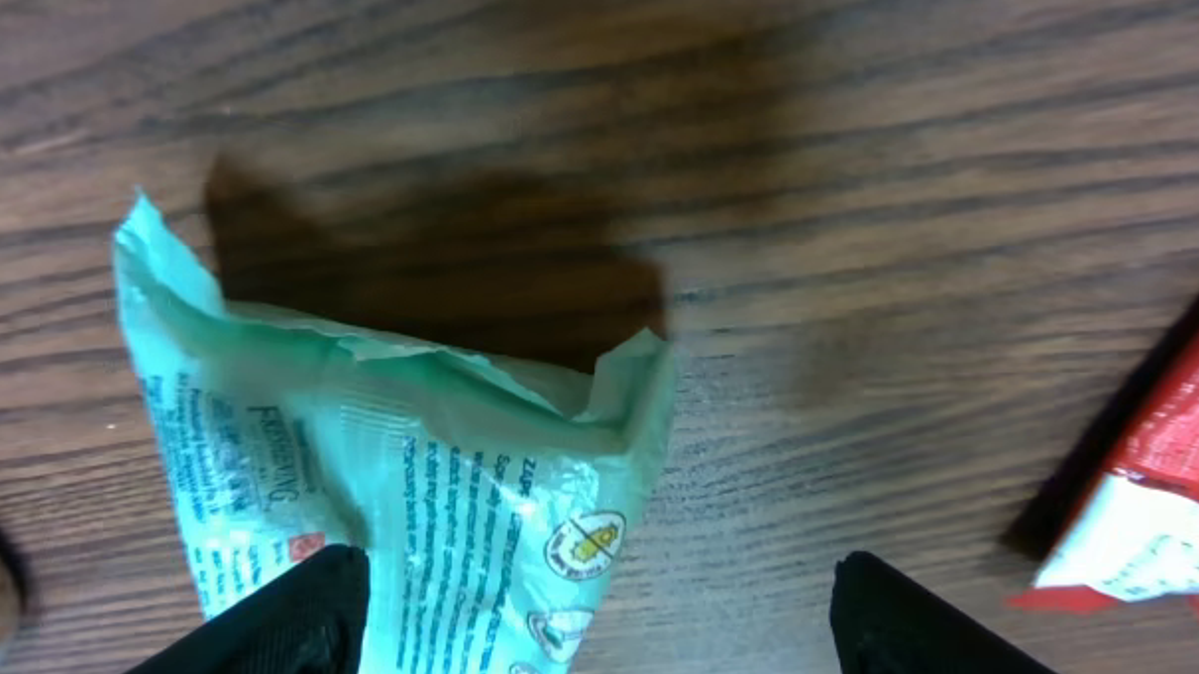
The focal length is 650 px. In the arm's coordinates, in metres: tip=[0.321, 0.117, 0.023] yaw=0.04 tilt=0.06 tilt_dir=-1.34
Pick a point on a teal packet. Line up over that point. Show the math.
Teal packet: at (466, 460)
Where the gripper would land: (603, 582)
Offset right in the picture ≈ -0.018 m
Offset up in the picture ≈ 0.022 m
Picture right, in the arm's axes = (cos(yaw), sin(yaw)) = (cos(0.04), sin(0.04)) = (0.999, 0.040)
Picture up, in the arm's axes = (-sin(yaw), cos(yaw)) = (-0.040, 0.999)
Move = offset right × picture right + offset up × picture up = -0.018 × (0.999, 0.040) + 0.022 × (-0.040, 0.999) = (-0.019, 0.021) m
New position = tip + move = (0.321, 0.117) + (-0.019, 0.021) = (0.302, 0.138) m
Distance to move = √((-0.019)² + 0.021²) = 0.028 m
Already lined up (within 0.02 m)? 0.028 ≥ 0.02, so no
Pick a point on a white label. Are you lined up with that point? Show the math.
White label: at (1150, 546)
Where the gripper would land: (603, 582)
Offset right in the picture ≈ 0.095 m
Offset up in the picture ≈ -0.007 m, after correcting for the viewing angle (in raw pixels, the point is above the landing spot)
Picture right, in the arm's axes = (cos(yaw), sin(yaw)) = (cos(0.04), sin(0.04)) = (0.999, 0.040)
Picture up, in the arm's axes = (-sin(yaw), cos(yaw)) = (-0.040, 0.999)
Move = offset right × picture right + offset up × picture up = 0.095 × (0.999, 0.040) + (-0.007) × (-0.040, 0.999) = (0.095, -0.003) m
New position = tip + move = (0.321, 0.117) + (0.095, -0.003) = (0.416, 0.114) m
Distance to move = √(0.095² + (-0.003)²) = 0.095 m
Lined up (within 0.02 m)? 0.095 ≥ 0.02, so no
